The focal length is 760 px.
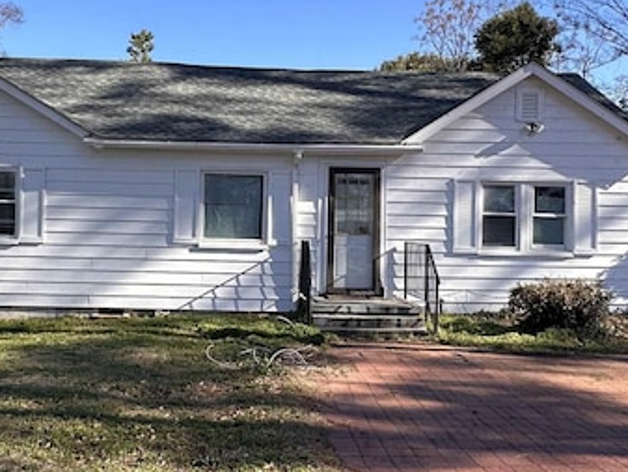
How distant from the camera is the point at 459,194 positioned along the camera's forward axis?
12.8 meters

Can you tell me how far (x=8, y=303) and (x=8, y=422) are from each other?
6402 mm

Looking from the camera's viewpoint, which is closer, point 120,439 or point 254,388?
point 120,439

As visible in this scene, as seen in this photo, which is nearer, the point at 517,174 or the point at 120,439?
the point at 120,439

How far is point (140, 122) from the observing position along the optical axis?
40.2 feet

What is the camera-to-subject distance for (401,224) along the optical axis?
41.9ft

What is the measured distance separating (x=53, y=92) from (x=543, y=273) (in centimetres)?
895

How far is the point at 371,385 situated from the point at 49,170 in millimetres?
6550

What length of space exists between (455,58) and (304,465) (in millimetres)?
31157

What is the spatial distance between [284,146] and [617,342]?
5552 millimetres

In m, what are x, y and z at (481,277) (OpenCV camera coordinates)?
(2.75, 0.66, 12.94)

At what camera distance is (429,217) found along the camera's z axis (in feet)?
42.0

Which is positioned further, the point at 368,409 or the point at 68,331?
the point at 68,331

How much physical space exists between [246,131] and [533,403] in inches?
260

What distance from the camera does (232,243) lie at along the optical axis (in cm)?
1220

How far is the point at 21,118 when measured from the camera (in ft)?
38.0

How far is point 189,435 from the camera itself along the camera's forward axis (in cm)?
585

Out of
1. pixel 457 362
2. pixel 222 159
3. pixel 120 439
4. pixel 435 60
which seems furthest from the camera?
pixel 435 60

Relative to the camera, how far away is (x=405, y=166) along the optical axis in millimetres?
12691

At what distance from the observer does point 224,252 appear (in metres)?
12.2

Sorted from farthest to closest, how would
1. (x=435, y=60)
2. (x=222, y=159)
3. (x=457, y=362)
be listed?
(x=435, y=60)
(x=222, y=159)
(x=457, y=362)

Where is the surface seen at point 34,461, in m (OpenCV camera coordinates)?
(-1.89, 1.52, 5.05)

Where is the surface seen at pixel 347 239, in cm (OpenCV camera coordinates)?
(54, 5, 1273)
